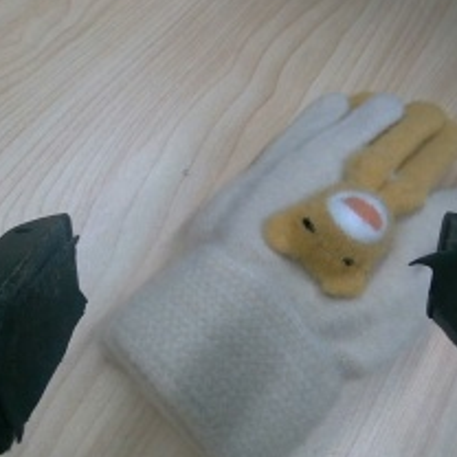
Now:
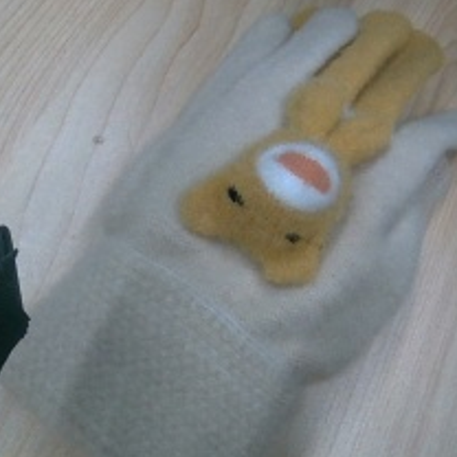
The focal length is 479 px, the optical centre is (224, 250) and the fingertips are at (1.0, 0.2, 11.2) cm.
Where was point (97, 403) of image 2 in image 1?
[191, 363]
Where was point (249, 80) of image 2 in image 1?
[317, 142]
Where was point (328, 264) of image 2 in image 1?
[372, 286]
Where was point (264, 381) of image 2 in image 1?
[316, 367]
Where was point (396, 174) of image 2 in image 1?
[428, 227]
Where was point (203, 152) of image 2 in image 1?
[282, 190]
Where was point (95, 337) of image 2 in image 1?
[194, 315]
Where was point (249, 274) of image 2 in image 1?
[311, 286]
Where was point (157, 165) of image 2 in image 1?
[244, 196]
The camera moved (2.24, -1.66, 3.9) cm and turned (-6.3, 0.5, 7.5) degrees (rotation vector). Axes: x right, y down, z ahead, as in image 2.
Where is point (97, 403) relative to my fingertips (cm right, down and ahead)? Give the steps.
In image 1: (191, 363)
Lens distortion: small
Without the rotation = (191, 363) rotated by (6.3, -0.5, -7.5) degrees = (199, 312)
Disparity in x = 199 - 97 = 102 px
Pixels from centre = 199 - 224 = -25 px
Depth = (focal length · move right - pixels from centre · move ahead) / disparity = (479 · 2.24 - (-25) · 3.9) / 102 = (1072.96 - (-97.5)) / 102 = 1170.46 / 102 = 11.5 cm
Right of the camera = (x - centre x) · depth / focal length = (97 - 224) · 11.5 / 479 = -3.0 cm
Down from the camera = (y - centre y) · depth / focal length = (403 - 250) · 11.5 / 479 = 3.7 cm
From the fingertips = (right, down, depth) - fingertips = (-3.0, 3.7, 11.5) - (1.0, 0.2, 11.2) = (-4.0, 3.5, 0.3) cm
Is that point where the fingertips would close? no
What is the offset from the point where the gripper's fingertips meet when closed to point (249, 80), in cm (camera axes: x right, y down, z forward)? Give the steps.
In image 1: (317, 142)
Lens distortion: small
Without the rotation = (317, 142) rotated by (6.3, -0.5, -7.5) degrees = (297, 74)
Disparity in x = 297 - 249 = 48 px
Pixels from centre = 297 - 224 = 73 px
Depth = (focal length · move right - pixels from centre · move ahead) / disparity = (479 · 2.24 - 73 · 3.9) / 48 = (1072.96 - 284.7) / 48 = 788.26 / 48 = 16.4 cm
Right of the camera = (x - centre x) · depth / focal length = (249 - 224) · 16.4 / 479 = 0.9 cm
Down from the camera = (y - centre y) · depth / focal length = (80 - 250) · 16.4 / 479 = -5.8 cm
From the fingertips = (right, down, depth) - fingertips = (0.9, -5.8, 16.4) - (1.0, 0.2, 11.2) = (-0.1, -6.0, 5.2) cm
Is that point where the fingertips would close? no
